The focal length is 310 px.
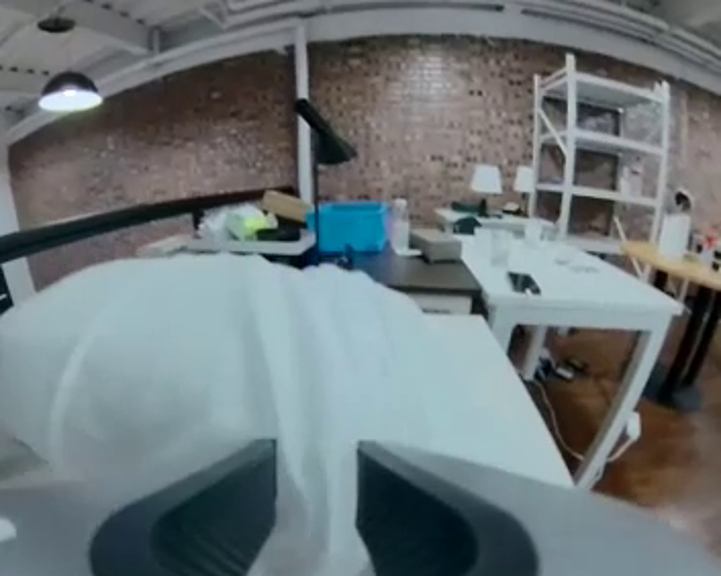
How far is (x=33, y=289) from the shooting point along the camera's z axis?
391.7 cm

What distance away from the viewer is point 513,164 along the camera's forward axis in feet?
8.693

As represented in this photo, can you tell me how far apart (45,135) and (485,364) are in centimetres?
605.5

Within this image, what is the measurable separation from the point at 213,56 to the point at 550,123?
10.702 feet

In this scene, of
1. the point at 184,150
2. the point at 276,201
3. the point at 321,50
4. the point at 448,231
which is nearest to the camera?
the point at 276,201

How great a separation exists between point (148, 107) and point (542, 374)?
4492 millimetres

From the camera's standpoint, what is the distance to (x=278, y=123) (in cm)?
276.9

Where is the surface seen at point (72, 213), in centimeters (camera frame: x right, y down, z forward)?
(-423.6, -116.2, 333.9)

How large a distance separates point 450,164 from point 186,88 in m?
2.885

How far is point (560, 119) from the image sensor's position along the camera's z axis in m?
2.433

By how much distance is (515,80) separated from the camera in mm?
2402

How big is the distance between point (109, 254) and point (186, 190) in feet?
5.671

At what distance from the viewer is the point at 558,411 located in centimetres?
138.4

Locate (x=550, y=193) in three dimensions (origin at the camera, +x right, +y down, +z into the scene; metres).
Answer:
(1.801, -0.884, 2.672)

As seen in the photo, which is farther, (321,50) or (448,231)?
(321,50)

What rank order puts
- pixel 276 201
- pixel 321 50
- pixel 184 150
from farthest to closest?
pixel 184 150 > pixel 321 50 > pixel 276 201

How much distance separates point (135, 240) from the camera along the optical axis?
3.351 m

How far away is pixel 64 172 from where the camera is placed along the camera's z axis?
3136 mm

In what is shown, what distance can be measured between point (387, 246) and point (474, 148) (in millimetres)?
2031

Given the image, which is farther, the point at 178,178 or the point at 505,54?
the point at 178,178

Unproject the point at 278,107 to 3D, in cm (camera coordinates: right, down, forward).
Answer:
(-76.2, -179.7, 271.5)

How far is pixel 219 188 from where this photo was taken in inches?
119.58

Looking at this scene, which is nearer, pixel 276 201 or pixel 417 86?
pixel 276 201
